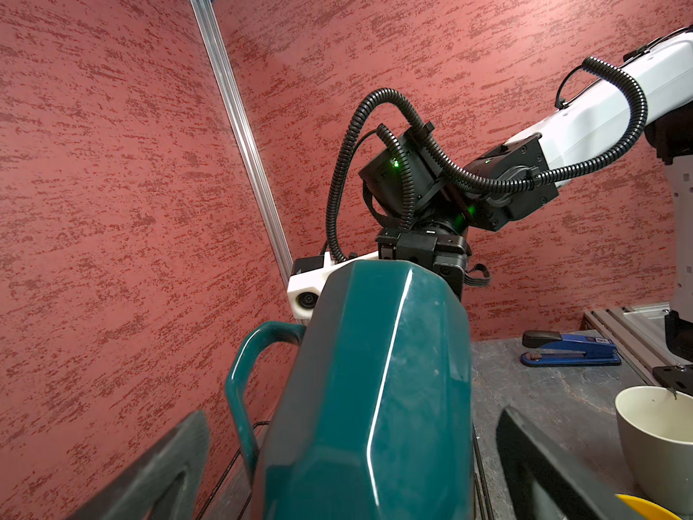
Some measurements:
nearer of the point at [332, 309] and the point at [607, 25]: the point at [332, 309]
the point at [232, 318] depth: 0.653 meters
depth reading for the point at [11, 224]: 0.350 meters
